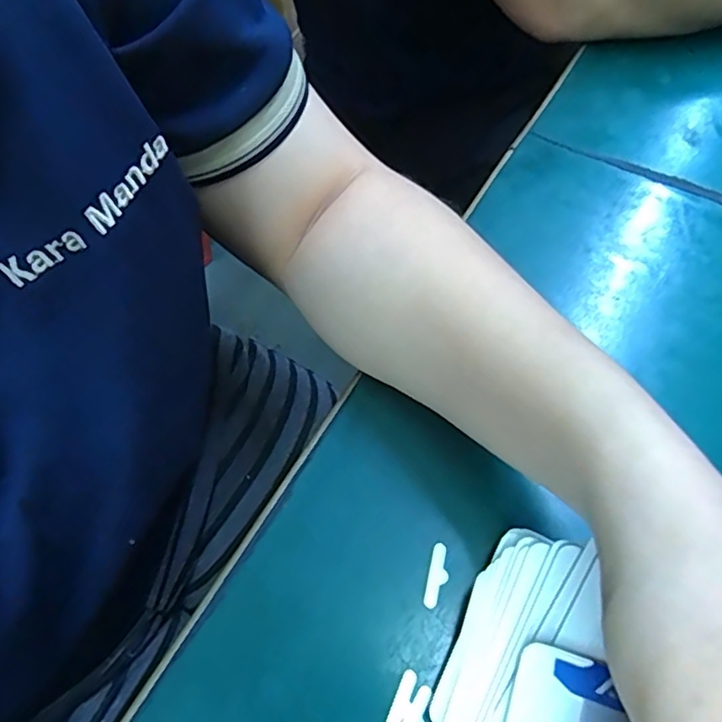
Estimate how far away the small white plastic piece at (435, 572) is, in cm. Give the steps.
Opposite edges: (443, 544), (430, 609)
Real span ≈ 2.8 cm
Span in the image = √((443 - 430)² + (609 - 544)²) = 66 px
Focal length ≈ 590 px
Distance = focal length × real span / span in the image = 590 × 2.8 / 66 = 25.0 cm
